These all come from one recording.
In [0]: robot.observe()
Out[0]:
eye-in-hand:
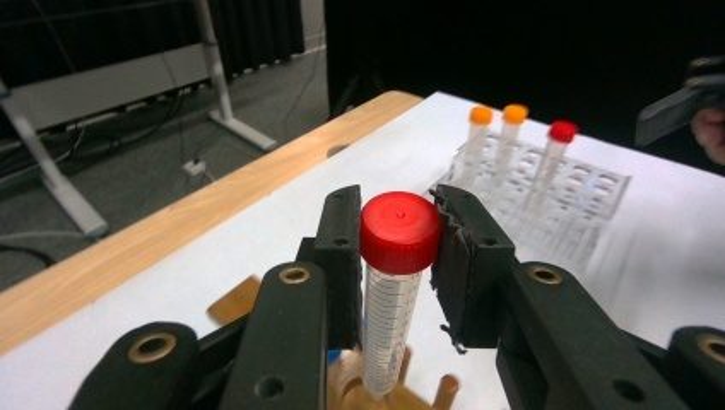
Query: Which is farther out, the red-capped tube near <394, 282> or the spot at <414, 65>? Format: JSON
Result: {"result": "spot at <414, 65>"}
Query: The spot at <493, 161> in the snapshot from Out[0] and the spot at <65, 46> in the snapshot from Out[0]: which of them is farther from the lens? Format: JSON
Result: {"result": "spot at <65, 46> in the snapshot from Out[0]"}
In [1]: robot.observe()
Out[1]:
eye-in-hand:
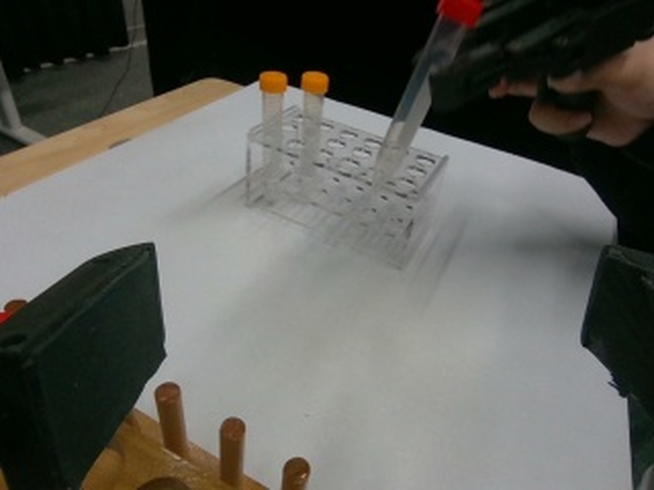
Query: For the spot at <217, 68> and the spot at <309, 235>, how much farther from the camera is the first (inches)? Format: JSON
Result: {"result_in": 44.0}
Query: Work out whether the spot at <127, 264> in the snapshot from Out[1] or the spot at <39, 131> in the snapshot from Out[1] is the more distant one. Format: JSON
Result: {"result": "spot at <39, 131> in the snapshot from Out[1]"}
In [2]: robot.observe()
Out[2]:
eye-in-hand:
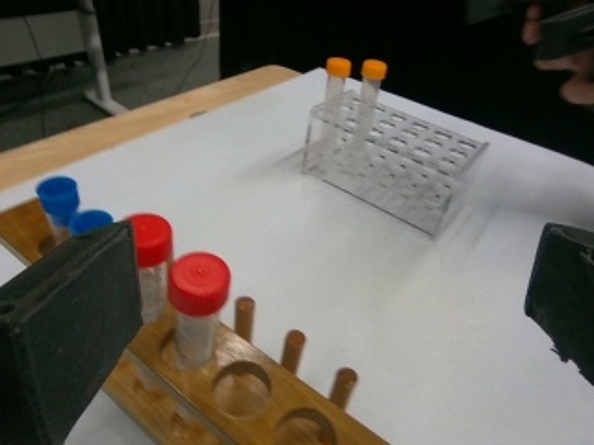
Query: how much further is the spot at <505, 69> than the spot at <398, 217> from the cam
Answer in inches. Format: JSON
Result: {"result_in": 19.2}
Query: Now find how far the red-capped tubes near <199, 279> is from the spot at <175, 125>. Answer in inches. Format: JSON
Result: {"result_in": 15.4}
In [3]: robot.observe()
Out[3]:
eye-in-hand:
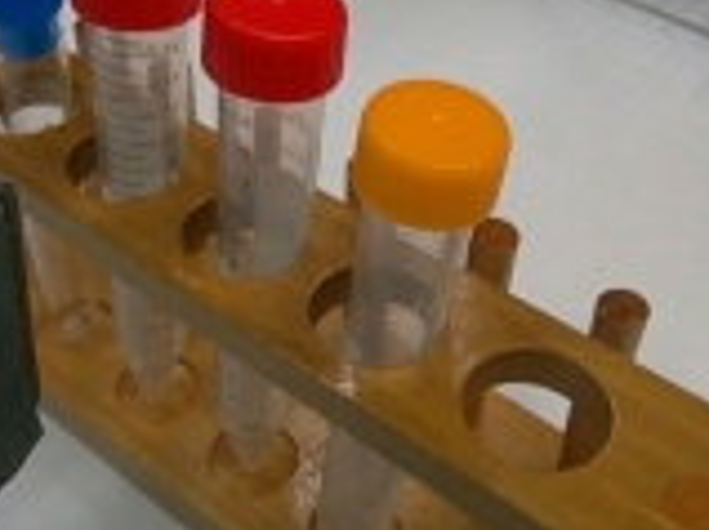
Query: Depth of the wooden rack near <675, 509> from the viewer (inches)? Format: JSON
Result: {"result_in": 5.3}
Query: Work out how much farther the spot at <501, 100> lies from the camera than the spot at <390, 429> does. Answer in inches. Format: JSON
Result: {"result_in": 7.8}
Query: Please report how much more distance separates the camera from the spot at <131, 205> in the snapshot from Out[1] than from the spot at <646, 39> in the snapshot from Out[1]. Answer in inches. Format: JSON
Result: {"result_in": 5.9}
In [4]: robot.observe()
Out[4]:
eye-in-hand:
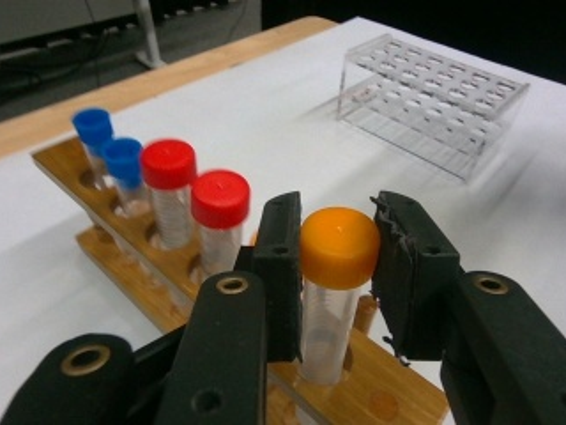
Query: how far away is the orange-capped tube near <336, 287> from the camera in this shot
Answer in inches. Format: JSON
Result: {"result_in": 3.6}
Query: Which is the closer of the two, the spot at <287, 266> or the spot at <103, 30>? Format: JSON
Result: {"result": "spot at <287, 266>"}
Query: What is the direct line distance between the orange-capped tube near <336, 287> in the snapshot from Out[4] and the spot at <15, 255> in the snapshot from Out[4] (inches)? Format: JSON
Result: {"result_in": 10.8}
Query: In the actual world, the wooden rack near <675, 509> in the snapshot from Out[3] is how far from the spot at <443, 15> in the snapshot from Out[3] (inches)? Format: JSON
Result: {"result_in": 11.0}
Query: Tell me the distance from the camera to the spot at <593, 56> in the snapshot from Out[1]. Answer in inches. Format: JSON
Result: {"result_in": 9.2}
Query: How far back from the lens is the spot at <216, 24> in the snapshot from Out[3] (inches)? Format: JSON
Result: {"result_in": 5.4}
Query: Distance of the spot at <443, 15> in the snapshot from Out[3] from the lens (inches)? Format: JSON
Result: {"result_in": 15.0}
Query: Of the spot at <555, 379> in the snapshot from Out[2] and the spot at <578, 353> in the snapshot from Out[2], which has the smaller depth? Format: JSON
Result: {"result": "spot at <578, 353> in the snapshot from Out[2]"}
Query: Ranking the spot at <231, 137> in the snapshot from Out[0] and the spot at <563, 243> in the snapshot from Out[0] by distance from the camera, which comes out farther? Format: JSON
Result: {"result": "spot at <231, 137> in the snapshot from Out[0]"}
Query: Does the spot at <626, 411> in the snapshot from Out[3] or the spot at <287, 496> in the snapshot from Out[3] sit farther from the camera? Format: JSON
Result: {"result": "spot at <287, 496> in the snapshot from Out[3]"}
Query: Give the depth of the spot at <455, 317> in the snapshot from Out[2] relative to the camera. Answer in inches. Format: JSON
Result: {"result_in": 12.0}
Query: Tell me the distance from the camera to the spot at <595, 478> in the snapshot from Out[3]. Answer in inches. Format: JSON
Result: {"result_in": 5.4}
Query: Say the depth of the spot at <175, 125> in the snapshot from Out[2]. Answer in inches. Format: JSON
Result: {"result_in": 19.0}
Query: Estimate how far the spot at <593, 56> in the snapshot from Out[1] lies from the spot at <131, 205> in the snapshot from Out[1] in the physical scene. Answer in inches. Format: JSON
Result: {"result_in": 14.1}
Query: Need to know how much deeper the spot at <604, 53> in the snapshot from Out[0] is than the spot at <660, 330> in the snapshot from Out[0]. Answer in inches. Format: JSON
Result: {"result_in": 21.8}
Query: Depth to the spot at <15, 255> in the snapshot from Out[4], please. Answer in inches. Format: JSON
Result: {"result_in": 10.9}
